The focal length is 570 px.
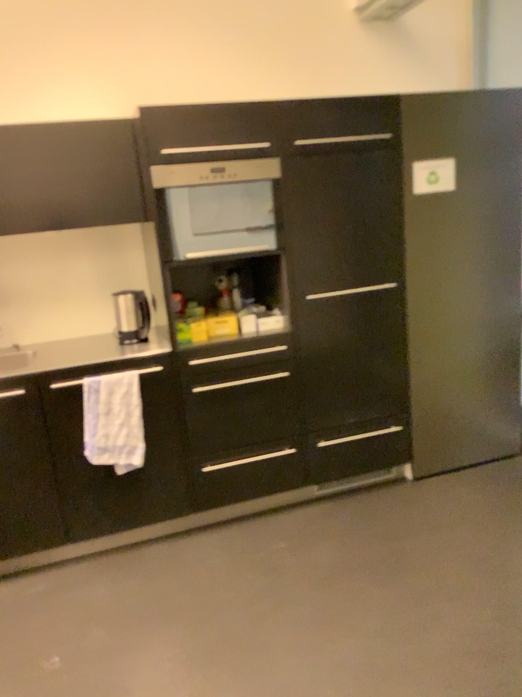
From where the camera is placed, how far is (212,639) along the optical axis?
1990 mm

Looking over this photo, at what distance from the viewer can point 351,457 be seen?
282 centimetres

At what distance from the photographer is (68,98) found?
8.85 feet

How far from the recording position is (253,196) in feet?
7.99

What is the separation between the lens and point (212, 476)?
8.62ft

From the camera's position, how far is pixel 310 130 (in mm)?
2428

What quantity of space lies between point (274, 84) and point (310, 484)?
203 cm

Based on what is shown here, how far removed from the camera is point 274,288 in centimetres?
279

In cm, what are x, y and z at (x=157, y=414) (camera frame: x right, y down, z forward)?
(-44, 32, 249)

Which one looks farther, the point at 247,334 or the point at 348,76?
the point at 348,76

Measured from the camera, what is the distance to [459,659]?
5.95ft

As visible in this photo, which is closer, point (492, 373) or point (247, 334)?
point (247, 334)

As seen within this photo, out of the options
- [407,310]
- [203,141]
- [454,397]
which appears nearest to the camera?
[203,141]

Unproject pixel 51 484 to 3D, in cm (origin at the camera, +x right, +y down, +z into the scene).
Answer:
(-88, 61, 242)

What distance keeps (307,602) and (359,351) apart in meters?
1.12

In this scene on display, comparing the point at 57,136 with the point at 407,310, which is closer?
the point at 57,136

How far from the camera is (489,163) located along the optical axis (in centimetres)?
271

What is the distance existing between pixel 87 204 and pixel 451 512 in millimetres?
2131

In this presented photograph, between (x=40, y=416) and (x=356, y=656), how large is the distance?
149 cm

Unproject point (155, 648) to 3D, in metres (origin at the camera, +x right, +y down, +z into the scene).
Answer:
(-0.36, 1.06, 1.98)

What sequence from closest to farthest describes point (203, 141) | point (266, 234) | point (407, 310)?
1. point (203, 141)
2. point (266, 234)
3. point (407, 310)

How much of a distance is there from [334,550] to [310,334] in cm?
94

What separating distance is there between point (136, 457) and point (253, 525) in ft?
2.13
